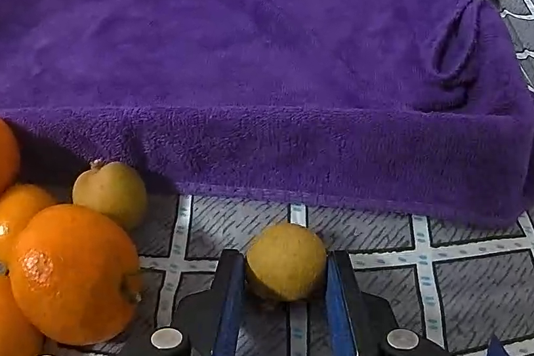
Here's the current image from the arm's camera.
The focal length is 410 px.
(1) Is the small yellow fruit at (287, 261) less broad than 0.9 cm? Yes or no?
Solution: no
(2) To get the purple towel at (250, 55) over to the small yellow fruit at (287, 261), would it have to move closer to the camera or farther from the camera?
Solution: closer
(3) Against the purple towel at (250, 55), is the small yellow fruit at (287, 261) down or up in the picture?
Solution: down
